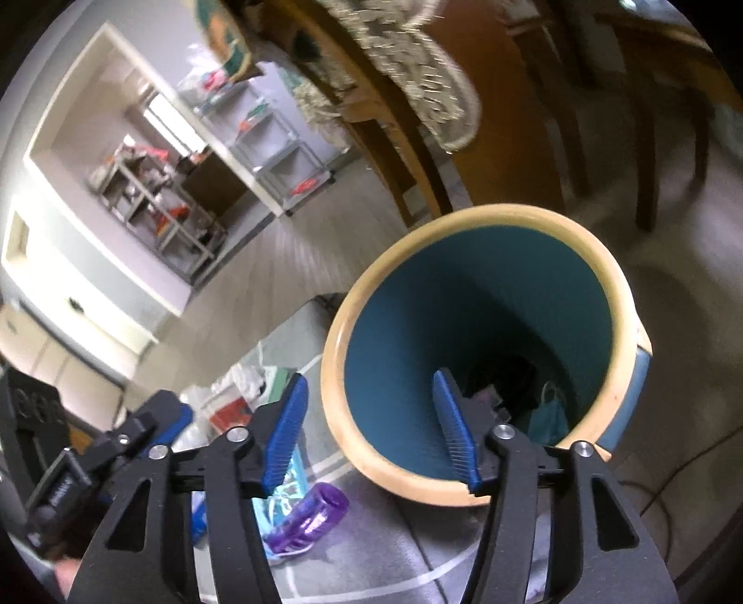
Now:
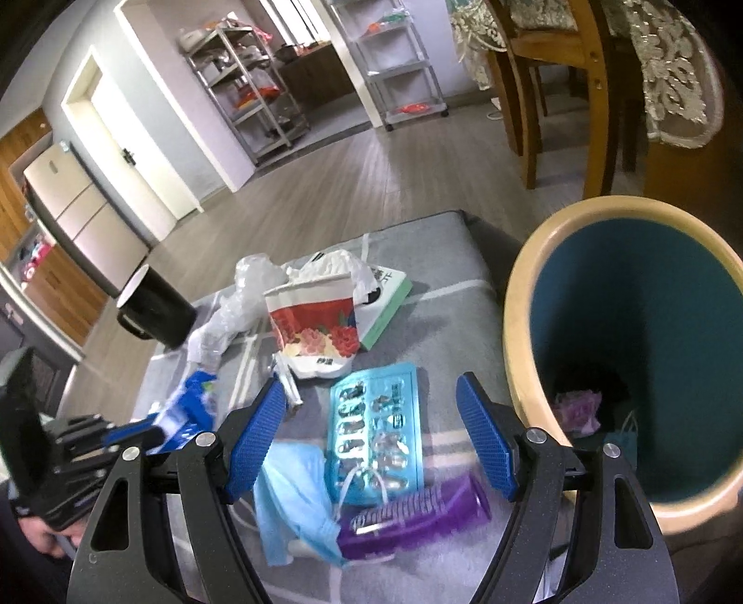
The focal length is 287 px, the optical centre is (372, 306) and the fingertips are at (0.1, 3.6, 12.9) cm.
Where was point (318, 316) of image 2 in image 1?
[231, 413]
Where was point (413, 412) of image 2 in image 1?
[297, 457]
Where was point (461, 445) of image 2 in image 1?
[333, 467]
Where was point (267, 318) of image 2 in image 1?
[211, 424]
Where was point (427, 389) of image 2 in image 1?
[304, 440]
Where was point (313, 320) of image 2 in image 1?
[229, 417]
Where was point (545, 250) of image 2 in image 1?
[350, 316]
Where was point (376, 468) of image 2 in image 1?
[285, 497]
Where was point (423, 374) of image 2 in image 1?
[302, 430]
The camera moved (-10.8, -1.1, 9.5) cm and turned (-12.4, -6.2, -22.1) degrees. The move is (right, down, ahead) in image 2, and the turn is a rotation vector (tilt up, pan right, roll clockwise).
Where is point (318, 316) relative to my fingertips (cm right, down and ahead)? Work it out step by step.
Same point in image 1: (231, 413)
Lens distortion: too large to triangulate
Estimated depth ≈ 20.7 cm
Right of the camera = (x - centre x) · depth / focal length = (318 - 372) · 20.7 / 287 = -3.9 cm
Down from the camera = (y - centre y) · depth / focal length = (316 - 306) · 20.7 / 287 = 0.7 cm
From the fingertips = (right, down, depth) - fingertips = (-3.9, 0.7, 20.7) - (0.1, 3.6, 12.9) = (-4.0, -2.9, 7.8) cm
Between the fingers? no
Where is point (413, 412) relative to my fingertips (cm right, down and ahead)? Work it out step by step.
Same point in image 1: (297, 457)
Lens distortion: too large to triangulate
Estimated depth ≈ 17.3 cm
Right of the camera ≈ 2.6 cm
Down from the camera ≈ 6.8 cm
From the fingertips = (right, down, depth) - fingertips = (2.6, 6.8, 17.3) - (0.1, 3.6, 12.9) = (2.5, 3.2, 4.4) cm
Between the fingers? no
